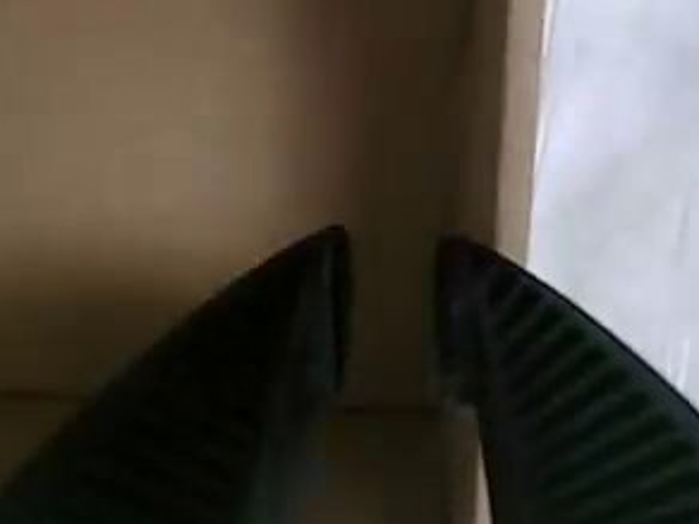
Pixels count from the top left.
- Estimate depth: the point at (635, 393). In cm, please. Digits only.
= 10.7
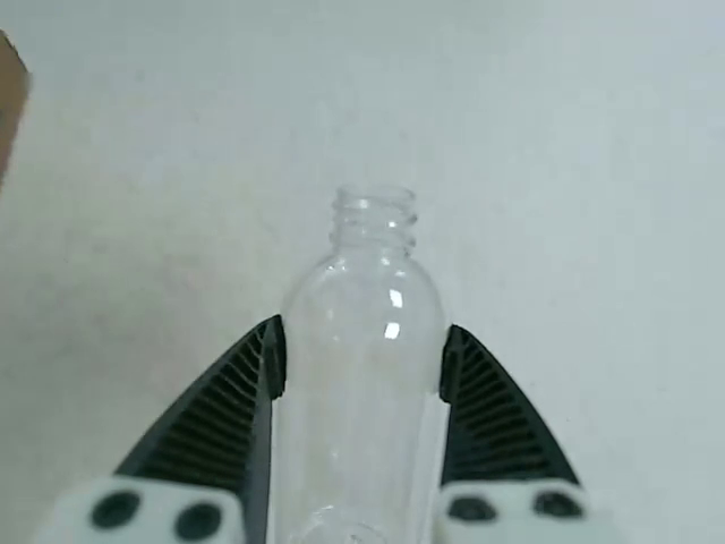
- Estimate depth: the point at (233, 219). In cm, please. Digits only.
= 31.8
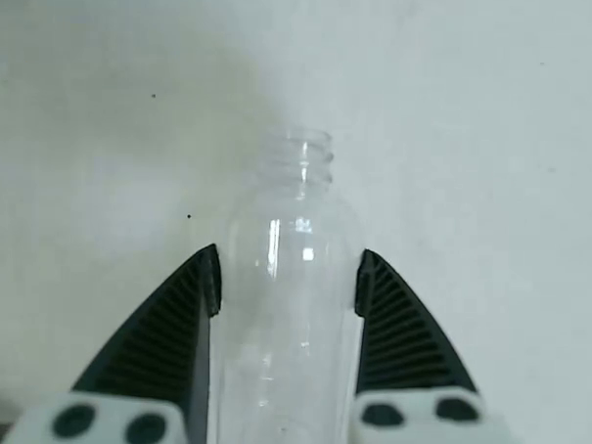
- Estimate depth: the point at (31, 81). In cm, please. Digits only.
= 14.4
